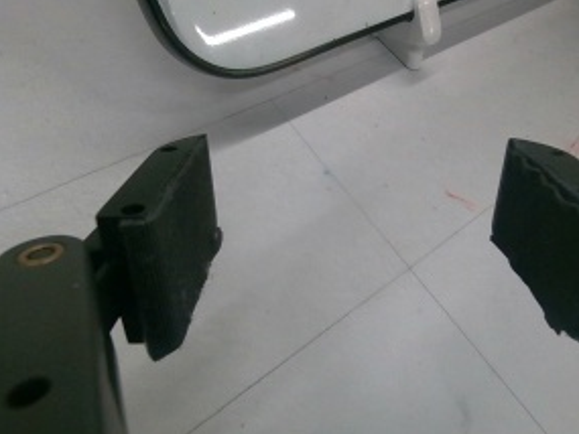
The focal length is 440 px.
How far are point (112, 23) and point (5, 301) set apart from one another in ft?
0.539

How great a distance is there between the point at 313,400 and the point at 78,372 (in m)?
0.092

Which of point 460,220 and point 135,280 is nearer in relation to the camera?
point 135,280

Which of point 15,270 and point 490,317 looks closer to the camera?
point 15,270

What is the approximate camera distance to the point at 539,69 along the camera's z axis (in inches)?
9.05

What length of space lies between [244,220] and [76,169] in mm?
62

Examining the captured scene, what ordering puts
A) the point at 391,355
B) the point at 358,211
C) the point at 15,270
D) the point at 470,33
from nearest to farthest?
the point at 15,270, the point at 391,355, the point at 358,211, the point at 470,33

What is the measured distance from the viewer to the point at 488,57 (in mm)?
228

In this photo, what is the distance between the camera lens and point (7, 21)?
0.189 metres

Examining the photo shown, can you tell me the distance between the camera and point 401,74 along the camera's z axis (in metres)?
0.211

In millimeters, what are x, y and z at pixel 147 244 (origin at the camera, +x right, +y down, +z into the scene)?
(-24, 5, 79)

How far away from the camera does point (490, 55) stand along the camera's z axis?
22.9 cm

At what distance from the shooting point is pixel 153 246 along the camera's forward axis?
0.079 meters

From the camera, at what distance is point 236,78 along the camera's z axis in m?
0.159

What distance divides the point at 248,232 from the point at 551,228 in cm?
10.1

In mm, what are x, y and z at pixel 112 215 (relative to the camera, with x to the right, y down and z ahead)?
(-30, 0, 79)

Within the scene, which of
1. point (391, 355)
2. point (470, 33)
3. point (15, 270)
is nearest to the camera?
point (15, 270)

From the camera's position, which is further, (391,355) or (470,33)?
(470,33)

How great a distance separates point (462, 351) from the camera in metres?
0.149

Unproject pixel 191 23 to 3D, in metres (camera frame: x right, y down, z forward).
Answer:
(-0.031, -0.063, 0.145)

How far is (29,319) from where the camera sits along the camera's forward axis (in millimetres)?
66
